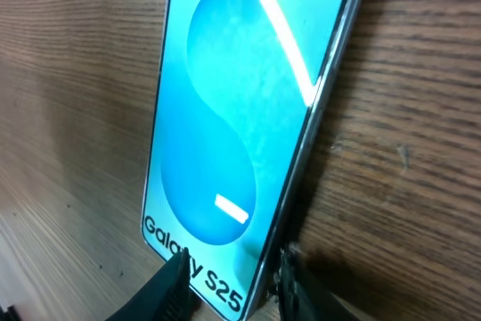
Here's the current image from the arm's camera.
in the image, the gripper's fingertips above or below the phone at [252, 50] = below
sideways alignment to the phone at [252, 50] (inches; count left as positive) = -0.2
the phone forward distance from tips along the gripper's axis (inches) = 0.8
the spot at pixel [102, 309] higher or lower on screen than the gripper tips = lower
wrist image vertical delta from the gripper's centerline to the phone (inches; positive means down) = -2.6
